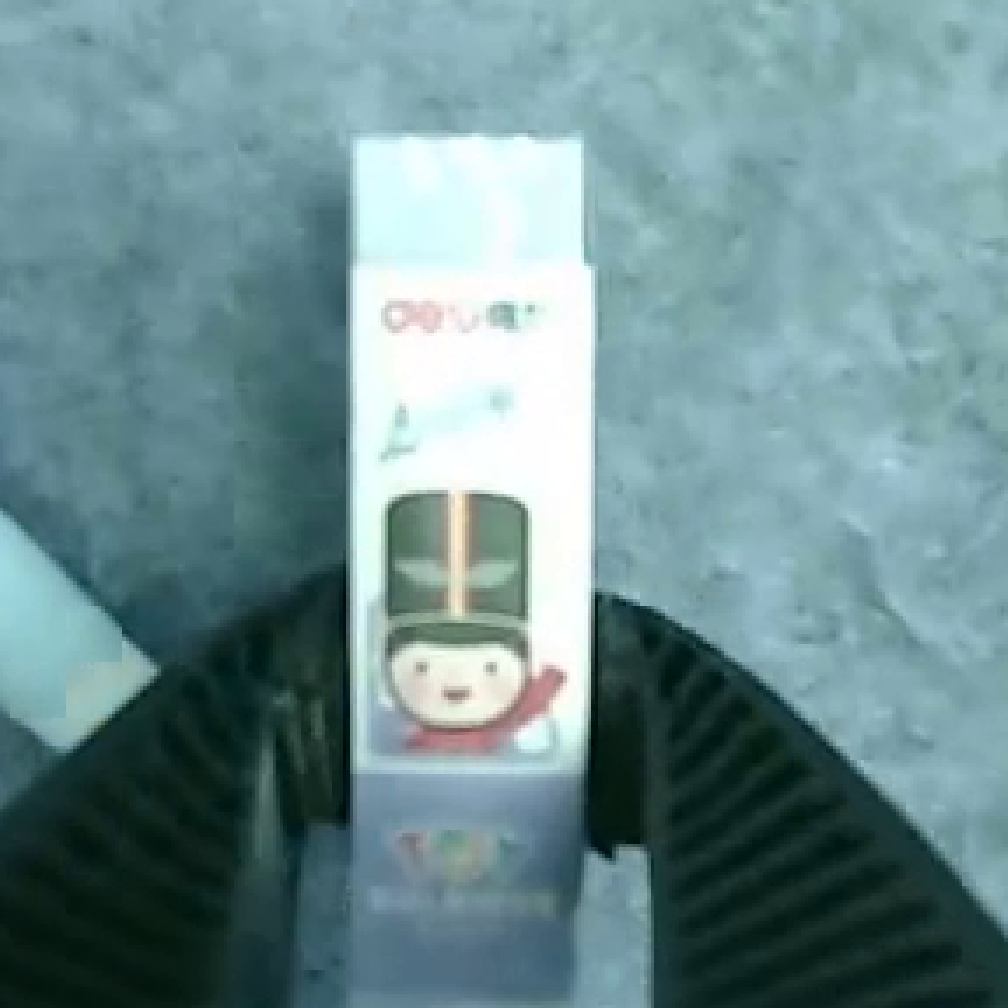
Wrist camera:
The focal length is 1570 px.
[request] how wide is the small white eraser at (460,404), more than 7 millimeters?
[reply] yes
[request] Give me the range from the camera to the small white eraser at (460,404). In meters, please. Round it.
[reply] approximately 0.11 meters
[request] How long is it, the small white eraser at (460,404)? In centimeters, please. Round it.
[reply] approximately 7 centimeters
